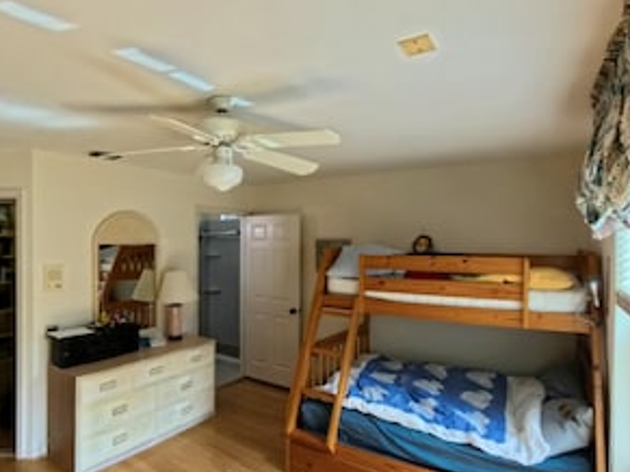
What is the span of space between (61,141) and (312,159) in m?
1.66

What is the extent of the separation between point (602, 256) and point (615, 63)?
1654 millimetres

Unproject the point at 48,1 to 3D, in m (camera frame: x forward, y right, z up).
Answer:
(1.21, -0.71, 0.62)

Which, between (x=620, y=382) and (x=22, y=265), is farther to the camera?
(x=22, y=265)

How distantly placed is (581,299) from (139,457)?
2979 mm

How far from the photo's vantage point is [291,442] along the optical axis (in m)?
2.99

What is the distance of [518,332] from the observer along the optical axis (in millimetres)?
3615

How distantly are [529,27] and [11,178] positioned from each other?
3156 millimetres

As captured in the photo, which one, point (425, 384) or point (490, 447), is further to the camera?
point (425, 384)

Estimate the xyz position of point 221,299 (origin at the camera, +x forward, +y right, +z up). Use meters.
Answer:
(5.74, -1.19, -0.81)

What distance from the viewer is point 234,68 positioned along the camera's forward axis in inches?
66.5

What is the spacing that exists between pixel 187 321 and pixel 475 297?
103 inches

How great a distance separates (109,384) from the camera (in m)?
3.06

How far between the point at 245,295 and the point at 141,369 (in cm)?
181

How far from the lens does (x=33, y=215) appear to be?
310cm

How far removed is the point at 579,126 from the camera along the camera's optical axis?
2672mm

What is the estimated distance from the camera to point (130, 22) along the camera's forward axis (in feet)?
4.38

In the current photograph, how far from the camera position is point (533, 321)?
2.57m

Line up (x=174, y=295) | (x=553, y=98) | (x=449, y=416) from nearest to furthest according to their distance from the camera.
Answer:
1. (x=553, y=98)
2. (x=449, y=416)
3. (x=174, y=295)

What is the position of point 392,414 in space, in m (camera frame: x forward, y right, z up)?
(2.71, 0.43, -1.04)

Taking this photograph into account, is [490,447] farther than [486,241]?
No

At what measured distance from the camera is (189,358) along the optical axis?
3.68 meters

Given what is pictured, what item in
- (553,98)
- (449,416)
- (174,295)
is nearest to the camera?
(553,98)
